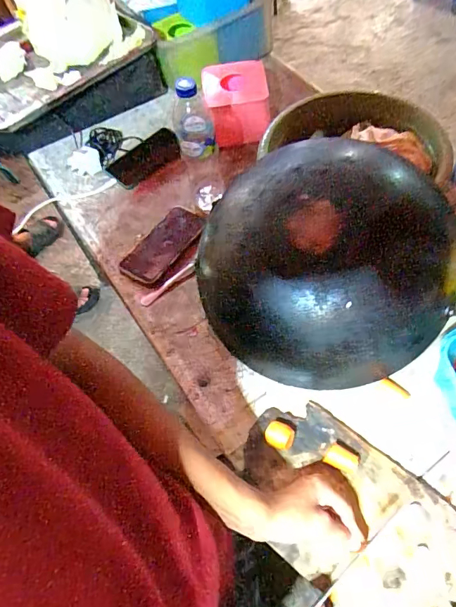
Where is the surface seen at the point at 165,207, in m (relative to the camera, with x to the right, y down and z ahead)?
(-0.114, -0.180, 0.803)

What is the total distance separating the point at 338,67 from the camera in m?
2.485

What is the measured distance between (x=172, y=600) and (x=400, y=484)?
30.8 centimetres

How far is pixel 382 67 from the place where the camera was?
7.990 feet

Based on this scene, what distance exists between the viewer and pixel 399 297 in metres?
0.500

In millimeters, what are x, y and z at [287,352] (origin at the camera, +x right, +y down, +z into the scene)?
(81, 67, 544)

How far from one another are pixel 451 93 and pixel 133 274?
7.359 feet

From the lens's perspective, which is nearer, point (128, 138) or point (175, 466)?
point (175, 466)

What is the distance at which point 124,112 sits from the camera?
94.9 cm

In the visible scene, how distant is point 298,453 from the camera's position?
522 mm

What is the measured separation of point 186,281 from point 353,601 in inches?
19.81

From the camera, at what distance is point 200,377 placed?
0.612 m

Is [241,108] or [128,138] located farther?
[128,138]

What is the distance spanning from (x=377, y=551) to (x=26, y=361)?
434 millimetres

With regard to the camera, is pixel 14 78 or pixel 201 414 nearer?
pixel 201 414

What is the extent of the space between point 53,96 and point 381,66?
7.520 feet

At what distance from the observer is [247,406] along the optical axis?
1.903 ft

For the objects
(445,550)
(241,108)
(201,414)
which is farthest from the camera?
(241,108)

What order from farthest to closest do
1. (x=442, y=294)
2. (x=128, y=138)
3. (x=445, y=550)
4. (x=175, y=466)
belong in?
(x=128, y=138) > (x=442, y=294) > (x=445, y=550) > (x=175, y=466)

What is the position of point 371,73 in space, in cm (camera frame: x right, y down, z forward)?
(87.4, -138.8, 245.2)

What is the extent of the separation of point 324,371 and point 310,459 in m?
0.115

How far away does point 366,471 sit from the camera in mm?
498

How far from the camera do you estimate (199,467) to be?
0.385m
